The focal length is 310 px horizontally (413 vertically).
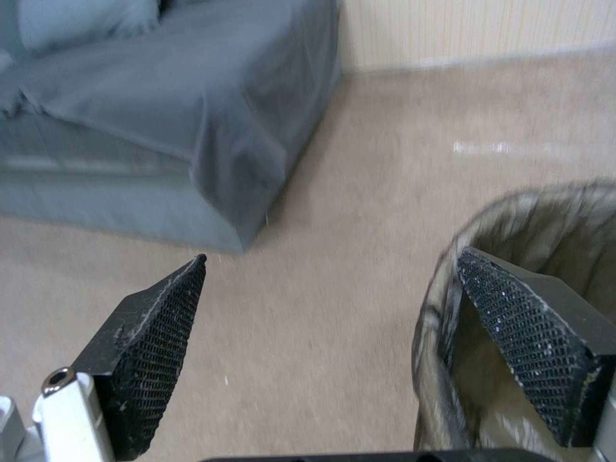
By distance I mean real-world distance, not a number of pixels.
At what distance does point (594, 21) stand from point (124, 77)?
1.212 metres

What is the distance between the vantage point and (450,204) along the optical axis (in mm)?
674

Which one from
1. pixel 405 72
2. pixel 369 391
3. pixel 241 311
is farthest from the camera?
pixel 405 72

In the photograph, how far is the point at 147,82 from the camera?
1.874ft

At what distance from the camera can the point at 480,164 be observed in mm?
724

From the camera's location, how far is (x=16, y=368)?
61.2cm

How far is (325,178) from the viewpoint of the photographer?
79.2 centimetres

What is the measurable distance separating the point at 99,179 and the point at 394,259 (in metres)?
0.664

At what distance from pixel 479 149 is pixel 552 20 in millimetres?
455

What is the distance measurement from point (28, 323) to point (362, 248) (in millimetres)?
736

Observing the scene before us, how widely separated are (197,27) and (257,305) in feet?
1.774

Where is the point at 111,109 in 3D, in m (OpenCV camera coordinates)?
(-0.365, -0.176, 0.579)

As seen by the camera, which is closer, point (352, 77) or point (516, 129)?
point (516, 129)

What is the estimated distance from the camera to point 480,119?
824 mm

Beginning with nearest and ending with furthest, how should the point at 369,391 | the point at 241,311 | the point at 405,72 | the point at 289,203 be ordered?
the point at 369,391 < the point at 241,311 < the point at 289,203 < the point at 405,72

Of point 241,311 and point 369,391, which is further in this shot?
point 241,311

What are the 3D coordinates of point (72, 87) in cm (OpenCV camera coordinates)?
(-48.4, -22.8, 63.9)

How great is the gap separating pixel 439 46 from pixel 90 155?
103.0 centimetres

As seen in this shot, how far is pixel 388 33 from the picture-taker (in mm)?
1063

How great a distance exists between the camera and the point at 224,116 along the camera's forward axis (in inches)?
20.87

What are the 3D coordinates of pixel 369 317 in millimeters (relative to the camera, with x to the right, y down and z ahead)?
(104, 103, 531)

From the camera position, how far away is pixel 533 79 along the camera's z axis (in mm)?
890

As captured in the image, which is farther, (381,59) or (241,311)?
(381,59)
